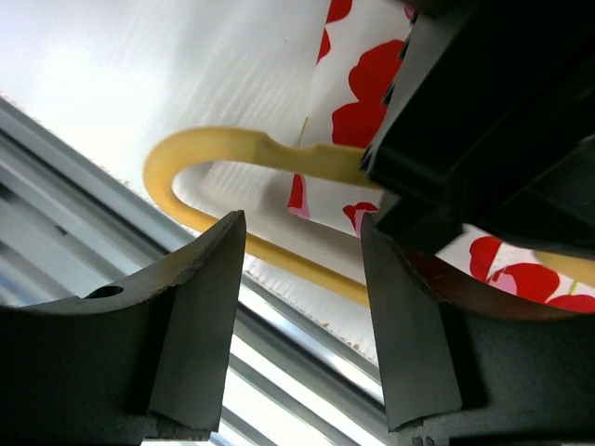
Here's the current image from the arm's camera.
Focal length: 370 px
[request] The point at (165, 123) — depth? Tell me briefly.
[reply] Relative to the camera, the point at (165, 123) sits at a depth of 7.5 inches.
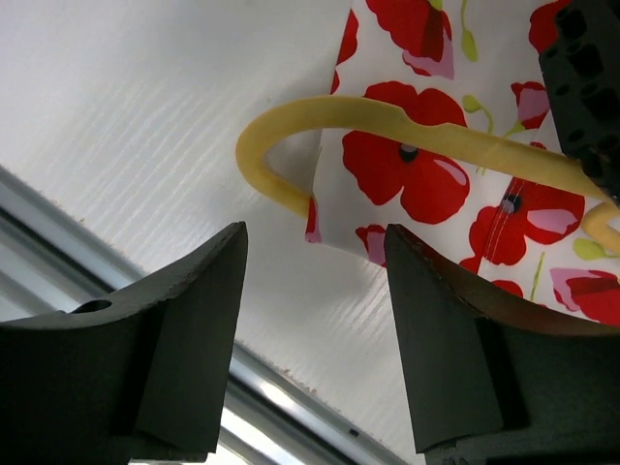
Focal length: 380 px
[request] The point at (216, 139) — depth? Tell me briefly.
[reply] Relative to the camera, the point at (216, 139) sits at a depth of 7.6 inches.
